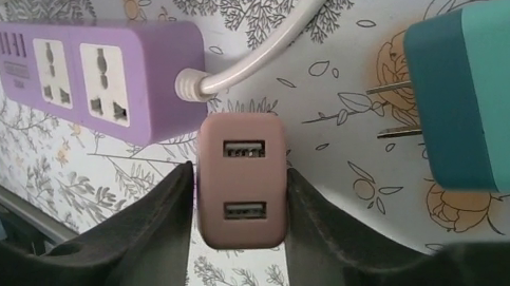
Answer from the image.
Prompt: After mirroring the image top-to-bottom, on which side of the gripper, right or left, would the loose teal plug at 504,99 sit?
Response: Right.

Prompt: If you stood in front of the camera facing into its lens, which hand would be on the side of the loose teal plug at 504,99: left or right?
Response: Left.

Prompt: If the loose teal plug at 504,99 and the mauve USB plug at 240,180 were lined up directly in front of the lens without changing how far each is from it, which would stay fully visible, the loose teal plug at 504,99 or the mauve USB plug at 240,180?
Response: The loose teal plug.

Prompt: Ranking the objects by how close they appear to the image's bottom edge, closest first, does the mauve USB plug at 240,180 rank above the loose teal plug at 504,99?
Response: Yes.

